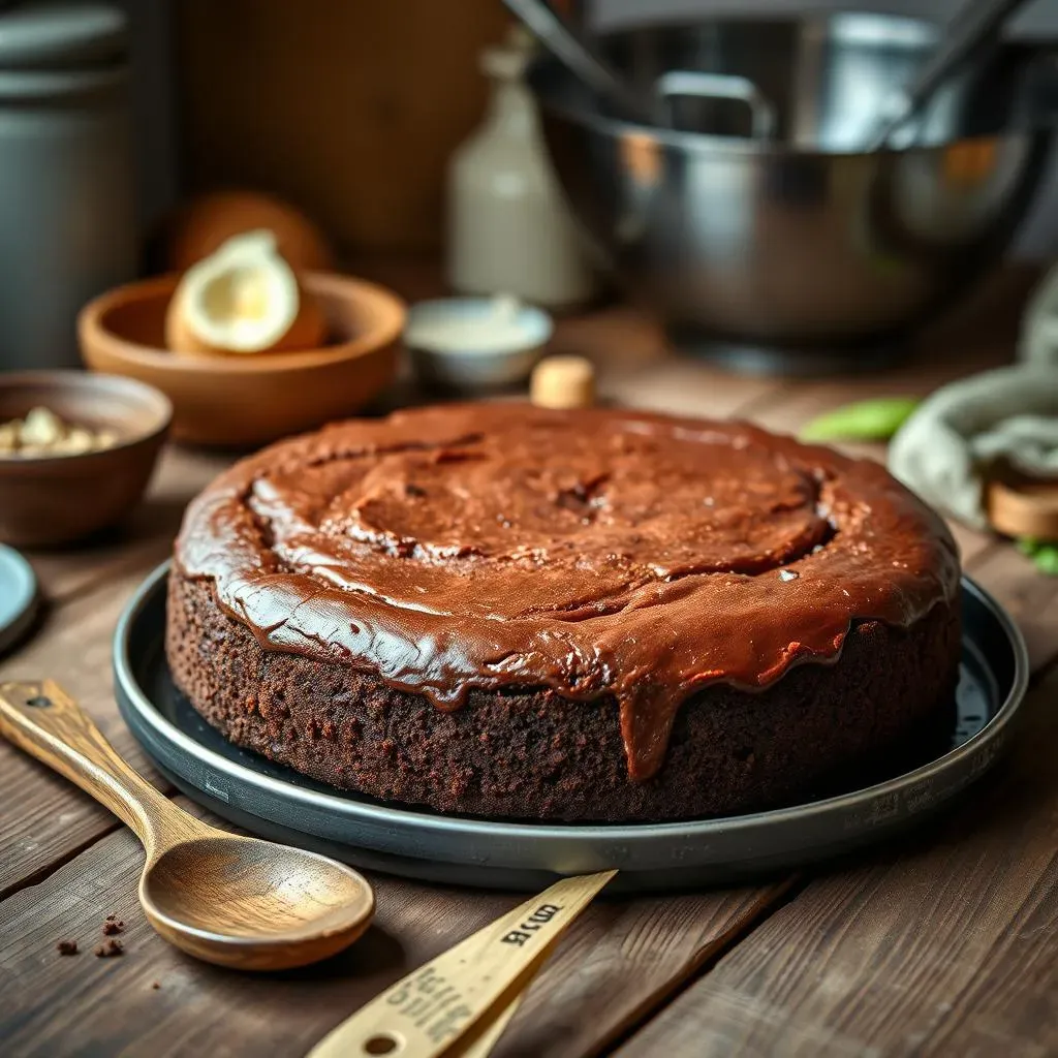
### What is the longest measurement of the wooden bowl at column 258, row 377? Answer in cm. A rough figure will do. Leave out the unit.
13

### Identify whichever of the chocolate cake and the wooden bowl at column 258, row 377 lies farther from the camera.
wooden bowl

### Along whichever side is longest, how long is the chocolate cake? Answer in cm. A rough figure will do. Leave out the unit.
24

